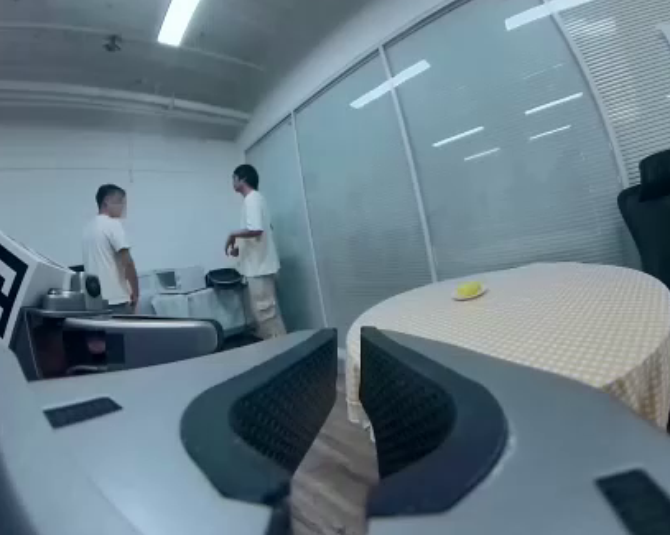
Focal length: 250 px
The camera sees the corn cob @ x=468, y=290 at a depth of three feet.
The spot at pixel x=392, y=48 and the corn cob @ x=468, y=290 are five feet apart.
In this image, the depth of the spot at pixel x=195, y=295 is roughly seven feet.
Measured from the camera, the spot at pixel x=155, y=282 is seven feet away.
